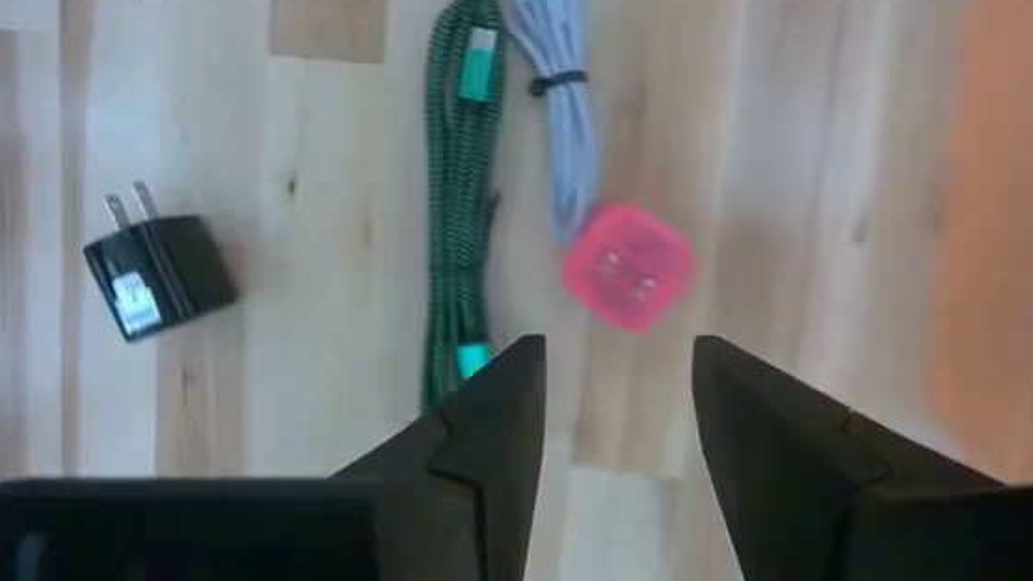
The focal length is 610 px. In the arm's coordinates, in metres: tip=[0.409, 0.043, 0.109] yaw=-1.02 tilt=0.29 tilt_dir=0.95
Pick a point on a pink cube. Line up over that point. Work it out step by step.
Pink cube: at (626, 265)
Going straight down, the gripper lands at: (629, 289)
Gap right in the image ≈ -0.001 m
Gap up in the image ≈ 0.008 m
Image right, in the arm's axes = (cos(yaw), sin(yaw)) = (cos(-1.02), sin(-1.02)) = (0.523, -0.852)
Image up, in the arm's axes = (-sin(yaw), cos(yaw)) = (0.852, 0.523)
Move = gap right × image right + gap up × image up = -0.001 × (0.523, -0.852) + 0.008 × (0.852, 0.523) = (0.006, 0.005) m
New position = tip + move = (0.409, 0.043) + (0.006, 0.005) = (0.415, 0.048) m
Distance to move = √(0.006² + 0.005²) = 0.008 m
Already lined up (within 0.02 m)? 0.008 < 0.02, so yes
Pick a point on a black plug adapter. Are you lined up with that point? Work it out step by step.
Black plug adapter: at (159, 274)
Going straight down, the gripper lands at: (629, 289)
Gap right in the image ≈ -0.165 m
Gap up in the image ≈ 0.001 m
Image right, in the arm's axes = (cos(yaw), sin(yaw)) = (cos(-1.02), sin(-1.02)) = (0.523, -0.852)
Image up, in the arm's axes = (-sin(yaw), cos(yaw)) = (0.852, 0.523)
Move = gap right × image right + gap up × image up = -0.165 × (0.523, -0.852) + 0.001 × (0.852, 0.523) = (-0.085, 0.141) m
New position = tip + move = (0.409, 0.043) + (-0.085, 0.141) = (0.324, 0.184) m
Distance to move = √((-0.085)² + 0.141²) = 0.165 m
Lined up (within 0.02 m)? 0.165 ≥ 0.02, so no
